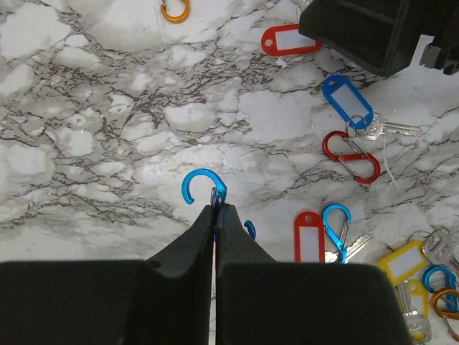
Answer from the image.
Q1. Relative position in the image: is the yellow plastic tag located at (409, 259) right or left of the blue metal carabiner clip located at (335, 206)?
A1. right

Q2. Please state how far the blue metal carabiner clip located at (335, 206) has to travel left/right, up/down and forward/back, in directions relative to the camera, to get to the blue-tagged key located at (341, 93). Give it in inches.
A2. right 0.2 / up 3.4 / forward 0.1

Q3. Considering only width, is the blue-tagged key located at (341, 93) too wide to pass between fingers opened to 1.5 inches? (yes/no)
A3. no

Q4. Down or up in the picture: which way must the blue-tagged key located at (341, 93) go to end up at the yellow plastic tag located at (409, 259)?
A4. down

